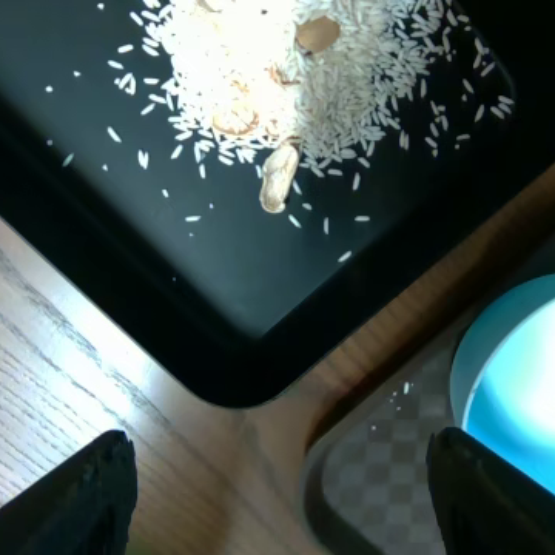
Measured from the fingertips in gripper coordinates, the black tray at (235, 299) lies 19 millimetres left, 35 millimetres down and 126 millimetres forward.
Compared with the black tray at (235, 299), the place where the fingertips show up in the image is lower.
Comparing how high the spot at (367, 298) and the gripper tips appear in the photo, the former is higher.
